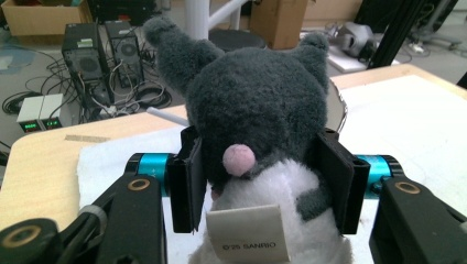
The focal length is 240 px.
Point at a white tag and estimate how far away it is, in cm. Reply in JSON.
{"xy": [246, 229], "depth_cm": 6.4}
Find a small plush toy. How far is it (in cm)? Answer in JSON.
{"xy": [253, 90], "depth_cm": 7.9}
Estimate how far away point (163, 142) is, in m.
0.36
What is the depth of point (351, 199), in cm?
7.3
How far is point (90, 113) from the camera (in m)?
1.39
